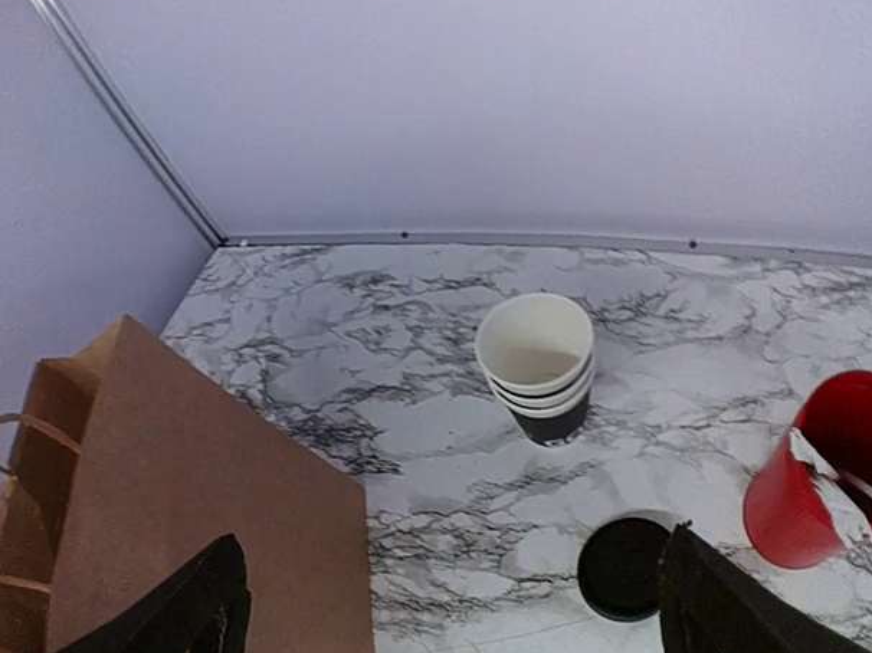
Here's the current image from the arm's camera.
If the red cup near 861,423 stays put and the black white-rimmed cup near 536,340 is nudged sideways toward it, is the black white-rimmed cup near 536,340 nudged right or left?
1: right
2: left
1: right
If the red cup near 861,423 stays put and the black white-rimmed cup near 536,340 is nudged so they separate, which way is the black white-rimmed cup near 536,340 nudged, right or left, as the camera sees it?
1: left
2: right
1: left
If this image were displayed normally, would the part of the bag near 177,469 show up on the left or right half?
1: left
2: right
1: left
